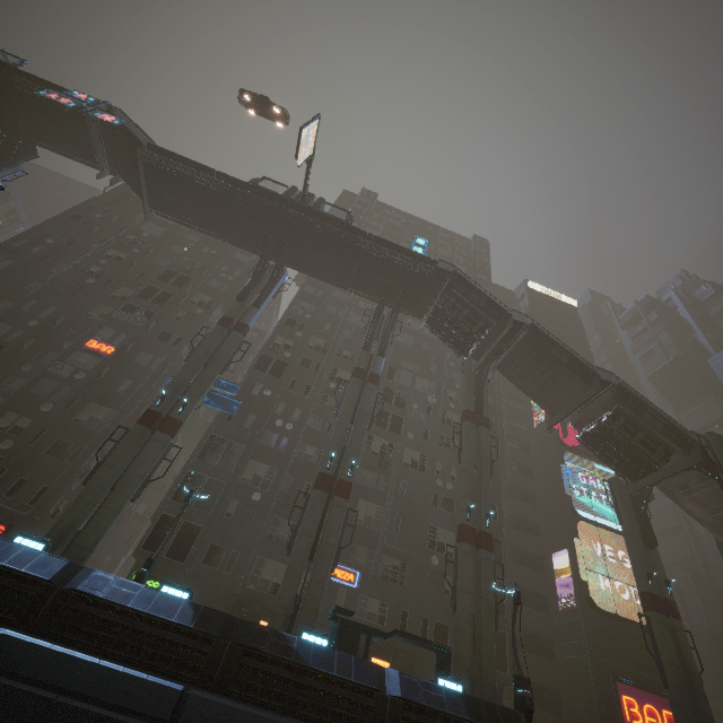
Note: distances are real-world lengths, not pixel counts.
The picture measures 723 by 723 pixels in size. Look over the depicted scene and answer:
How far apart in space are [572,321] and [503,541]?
39.6 meters

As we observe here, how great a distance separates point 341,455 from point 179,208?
2404 centimetres

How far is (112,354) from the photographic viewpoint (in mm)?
28391

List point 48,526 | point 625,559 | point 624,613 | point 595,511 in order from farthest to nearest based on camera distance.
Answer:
point 595,511
point 625,559
point 624,613
point 48,526

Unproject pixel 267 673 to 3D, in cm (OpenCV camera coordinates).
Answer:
(-326, 1081, 1251)

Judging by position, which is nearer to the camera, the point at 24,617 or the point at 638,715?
the point at 24,617

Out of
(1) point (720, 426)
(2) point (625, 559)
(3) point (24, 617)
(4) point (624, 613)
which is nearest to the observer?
(3) point (24, 617)

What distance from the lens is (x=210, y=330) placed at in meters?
26.3

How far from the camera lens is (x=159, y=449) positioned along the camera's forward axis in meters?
19.7

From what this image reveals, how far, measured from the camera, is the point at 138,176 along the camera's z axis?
2938cm

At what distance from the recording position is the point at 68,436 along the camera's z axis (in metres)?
25.2

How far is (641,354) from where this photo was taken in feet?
221

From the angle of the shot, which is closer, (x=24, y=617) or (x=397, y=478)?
(x=24, y=617)

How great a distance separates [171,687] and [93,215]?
1708 inches

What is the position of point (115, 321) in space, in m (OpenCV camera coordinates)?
(-20.78, -3.39, 30.58)

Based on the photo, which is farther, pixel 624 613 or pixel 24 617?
pixel 624 613

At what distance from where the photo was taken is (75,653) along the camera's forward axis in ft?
36.0

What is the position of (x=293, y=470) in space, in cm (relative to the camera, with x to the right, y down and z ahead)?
(-534, 851, 2823)

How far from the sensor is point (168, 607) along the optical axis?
12938 millimetres

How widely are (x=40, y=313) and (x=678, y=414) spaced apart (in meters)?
84.6

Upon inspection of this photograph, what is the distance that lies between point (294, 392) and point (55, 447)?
17.0 metres

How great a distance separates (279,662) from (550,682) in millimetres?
24592

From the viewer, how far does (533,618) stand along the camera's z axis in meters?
28.5
